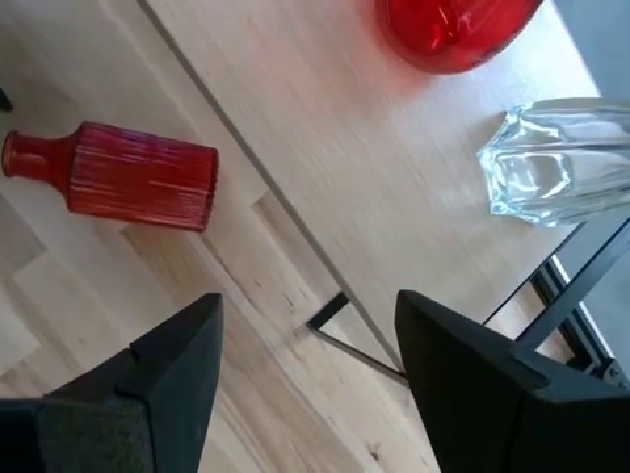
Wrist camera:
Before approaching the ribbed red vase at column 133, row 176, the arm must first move 9.1cm left and 0.1cm up.
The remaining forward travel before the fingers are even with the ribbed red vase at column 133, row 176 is 14.7cm.
